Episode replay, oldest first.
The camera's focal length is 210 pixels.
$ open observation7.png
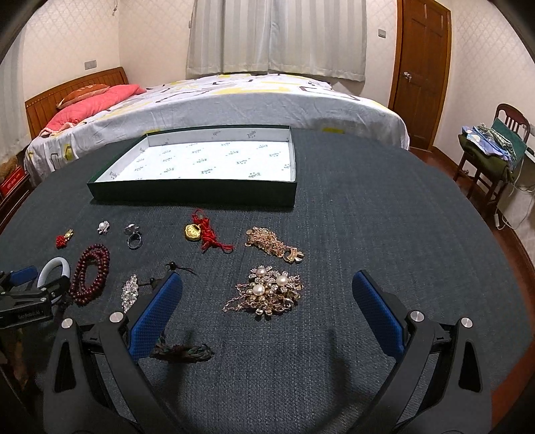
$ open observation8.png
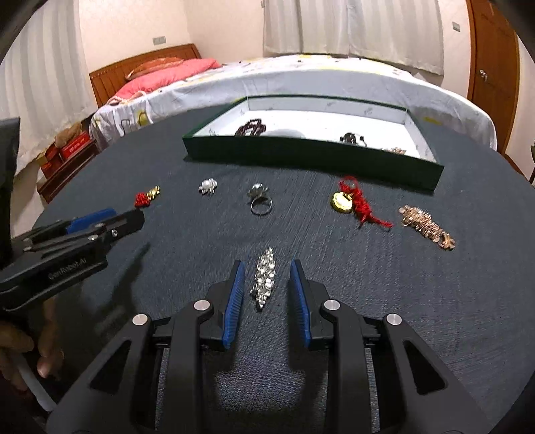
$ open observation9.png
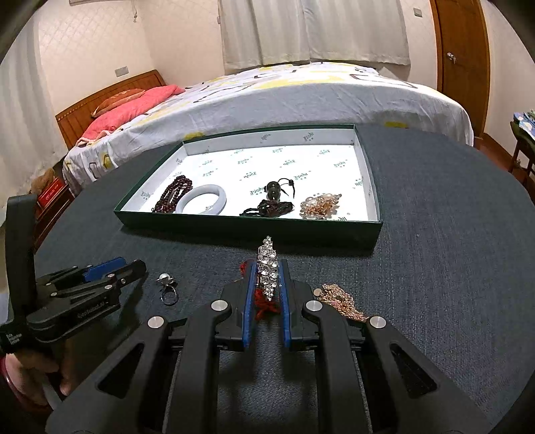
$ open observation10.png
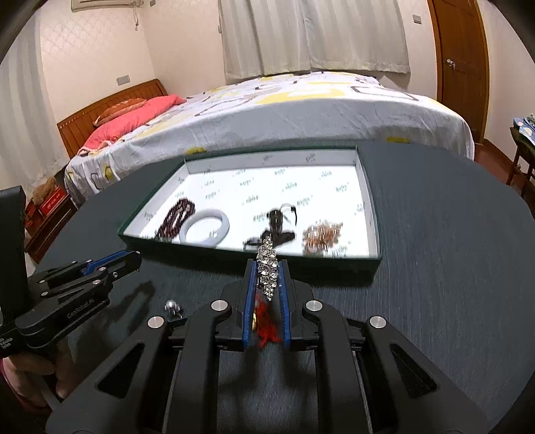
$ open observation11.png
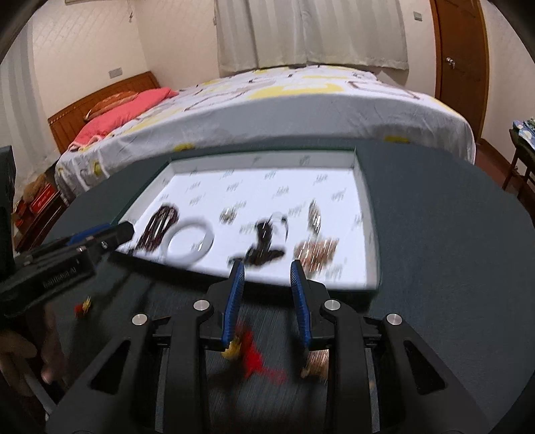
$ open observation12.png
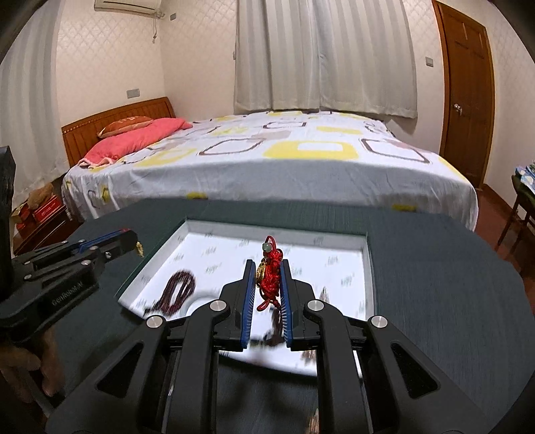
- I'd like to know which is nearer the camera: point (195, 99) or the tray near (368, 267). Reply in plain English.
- It looks like the tray near (368, 267) is nearer.
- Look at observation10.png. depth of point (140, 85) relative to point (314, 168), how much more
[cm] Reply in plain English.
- The gap is 117.9 cm.
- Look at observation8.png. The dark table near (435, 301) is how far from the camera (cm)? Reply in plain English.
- 9.9 cm.
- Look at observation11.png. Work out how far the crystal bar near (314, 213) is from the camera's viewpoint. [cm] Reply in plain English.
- Its depth is about 23.2 cm.
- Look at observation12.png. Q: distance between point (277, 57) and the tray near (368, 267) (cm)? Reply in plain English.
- They're about 179.7 cm apart.
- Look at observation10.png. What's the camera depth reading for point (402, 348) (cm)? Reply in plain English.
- Approximately 4.9 cm.
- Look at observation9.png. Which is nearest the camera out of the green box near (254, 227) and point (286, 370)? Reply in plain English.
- Point (286, 370) is nearer the lens.
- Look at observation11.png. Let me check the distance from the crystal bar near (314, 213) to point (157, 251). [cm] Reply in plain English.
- approx 19.7 cm
